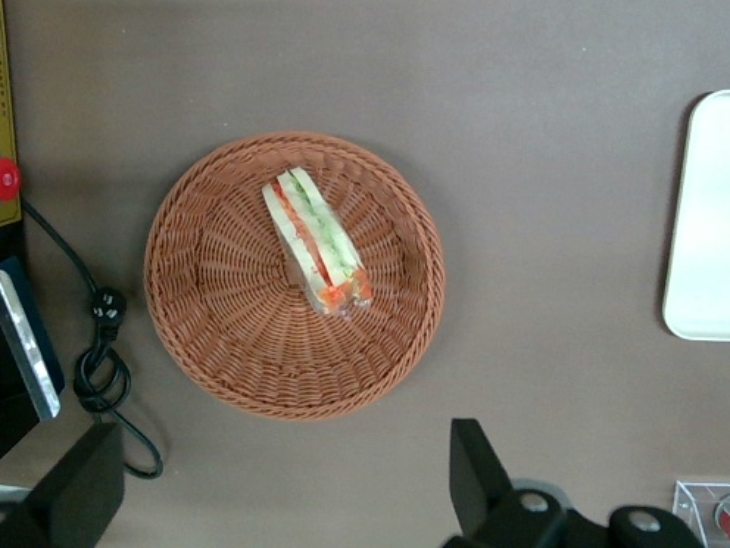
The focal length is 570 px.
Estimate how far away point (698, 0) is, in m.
0.567
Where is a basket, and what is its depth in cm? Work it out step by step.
Position in the image: (242, 330)
Edges: (146, 276), (443, 276)
Size in pixels = 443 - 146 = 297 px
Physical size ≈ 29.4 cm
Depth = focal length × physical size / size in pixels = 570 × 29.4 / 297 = 56.4 cm
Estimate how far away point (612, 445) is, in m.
0.637
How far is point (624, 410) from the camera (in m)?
0.631
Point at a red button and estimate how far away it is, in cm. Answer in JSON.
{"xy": [0, 178], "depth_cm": 53.3}
